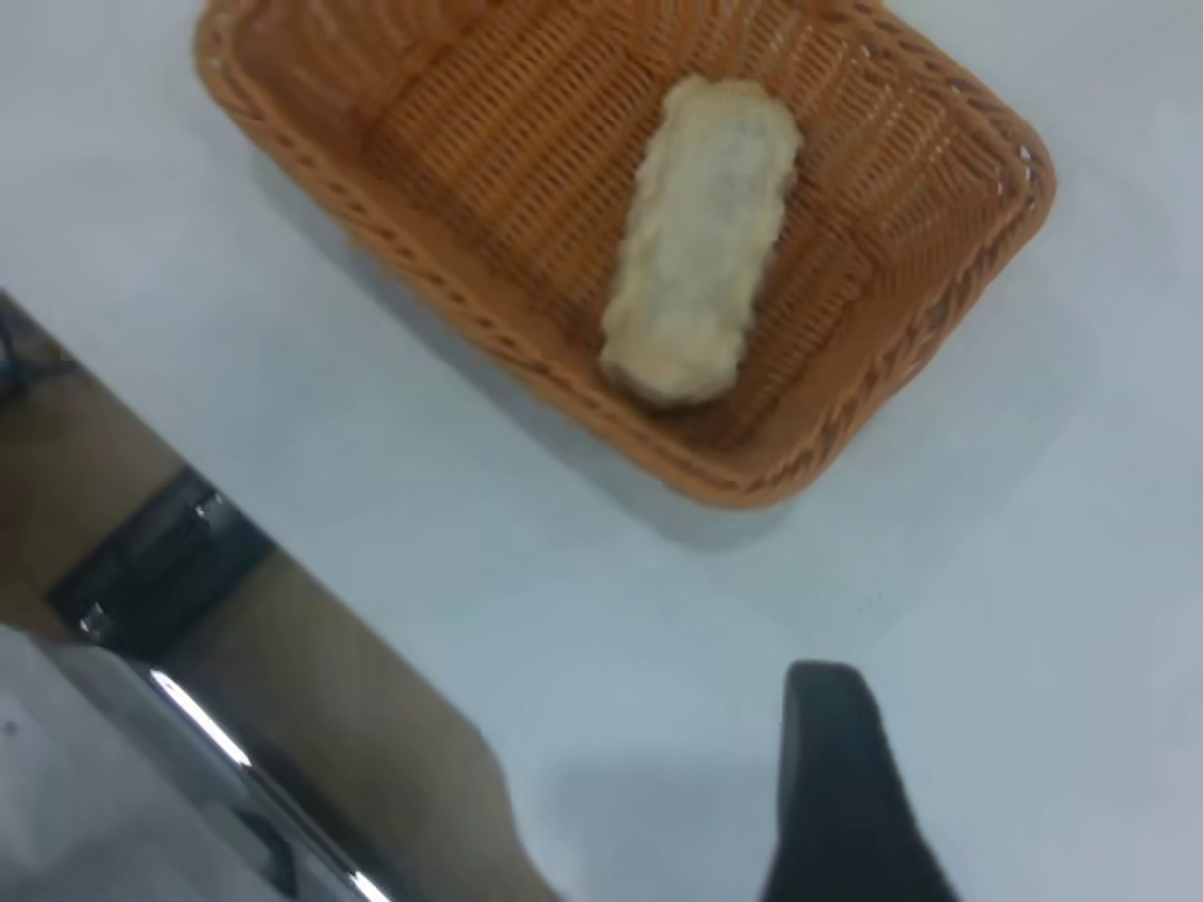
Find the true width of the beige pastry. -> 5.8 centimeters.
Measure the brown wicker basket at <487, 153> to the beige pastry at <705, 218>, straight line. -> 11.5 centimeters.
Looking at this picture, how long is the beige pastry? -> 14.1 centimeters.
